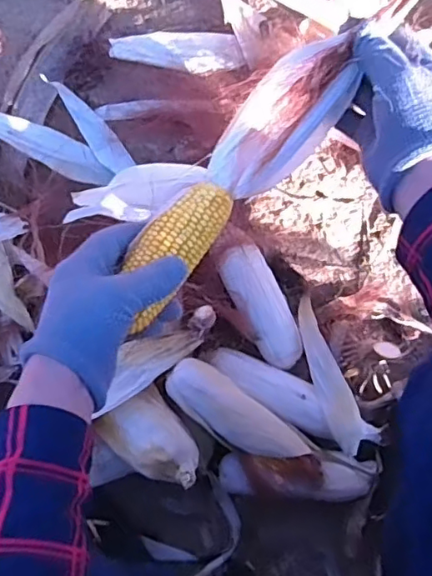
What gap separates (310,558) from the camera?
703 mm

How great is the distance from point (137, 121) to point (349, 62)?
32.9 cm

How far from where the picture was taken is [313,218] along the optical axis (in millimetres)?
713

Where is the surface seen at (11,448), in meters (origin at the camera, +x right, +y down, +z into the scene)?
(-0.107, 0.083, 0.308)

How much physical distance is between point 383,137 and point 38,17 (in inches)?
20.80

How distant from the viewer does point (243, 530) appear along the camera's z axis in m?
0.715

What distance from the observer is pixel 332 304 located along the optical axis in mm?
729

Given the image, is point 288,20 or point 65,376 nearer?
point 65,376

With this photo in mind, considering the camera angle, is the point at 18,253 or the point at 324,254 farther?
the point at 324,254

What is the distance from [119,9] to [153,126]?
171 mm

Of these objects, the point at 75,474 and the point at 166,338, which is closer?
the point at 75,474

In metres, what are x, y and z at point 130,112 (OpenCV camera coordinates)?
(-0.100, -0.206, 0.663)

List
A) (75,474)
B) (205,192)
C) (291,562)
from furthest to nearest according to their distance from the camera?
(291,562) > (205,192) > (75,474)

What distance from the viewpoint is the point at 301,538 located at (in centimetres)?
70.7

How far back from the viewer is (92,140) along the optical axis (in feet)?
2.227

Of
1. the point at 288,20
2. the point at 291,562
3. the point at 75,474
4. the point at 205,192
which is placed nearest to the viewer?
the point at 75,474

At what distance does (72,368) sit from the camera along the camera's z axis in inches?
13.58

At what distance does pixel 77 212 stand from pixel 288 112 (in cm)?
25.0

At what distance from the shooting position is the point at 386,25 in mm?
381

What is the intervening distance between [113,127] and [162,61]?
0.316ft

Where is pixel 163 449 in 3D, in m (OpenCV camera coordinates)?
(-0.056, 0.170, 0.620)

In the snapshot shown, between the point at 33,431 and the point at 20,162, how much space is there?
44.1 centimetres

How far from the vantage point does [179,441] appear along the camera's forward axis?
0.644 meters
